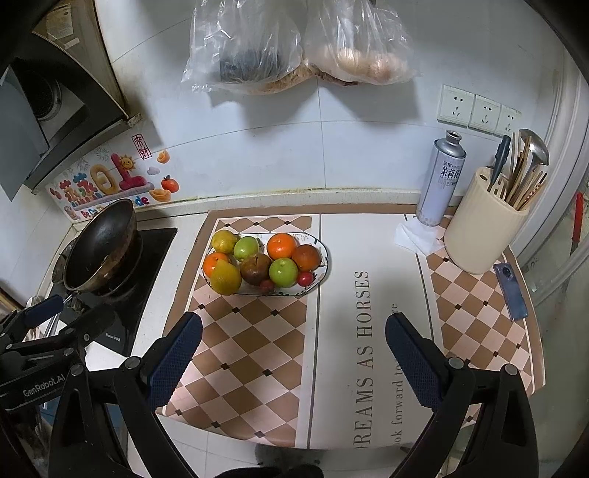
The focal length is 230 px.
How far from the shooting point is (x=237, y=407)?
0.321m

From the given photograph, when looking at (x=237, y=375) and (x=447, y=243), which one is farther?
(x=447, y=243)

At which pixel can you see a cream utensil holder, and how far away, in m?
[486, 235], 0.327 m

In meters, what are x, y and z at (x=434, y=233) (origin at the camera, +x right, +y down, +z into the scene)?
(0.351, -0.039, 0.485)

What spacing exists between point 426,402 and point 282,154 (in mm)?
525

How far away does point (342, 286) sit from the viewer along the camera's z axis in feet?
1.462

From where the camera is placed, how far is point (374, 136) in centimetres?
43.4

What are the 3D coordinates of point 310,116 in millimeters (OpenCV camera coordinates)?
(37, -276, 414)

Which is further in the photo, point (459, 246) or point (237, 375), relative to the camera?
point (459, 246)

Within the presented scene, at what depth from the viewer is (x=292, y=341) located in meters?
0.392

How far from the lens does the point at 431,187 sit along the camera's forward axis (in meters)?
0.435

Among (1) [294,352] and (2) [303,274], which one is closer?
(1) [294,352]

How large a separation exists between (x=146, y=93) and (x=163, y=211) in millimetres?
397

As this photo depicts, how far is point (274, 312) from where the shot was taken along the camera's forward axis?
0.431 metres

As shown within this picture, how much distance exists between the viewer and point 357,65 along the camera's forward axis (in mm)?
234

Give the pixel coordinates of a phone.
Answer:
(510, 291)

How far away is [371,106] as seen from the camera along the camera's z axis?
377 mm

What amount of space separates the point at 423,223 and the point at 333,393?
44.8 cm

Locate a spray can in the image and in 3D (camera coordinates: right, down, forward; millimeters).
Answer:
(442, 180), at (325, -150, 400)

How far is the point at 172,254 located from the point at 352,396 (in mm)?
549
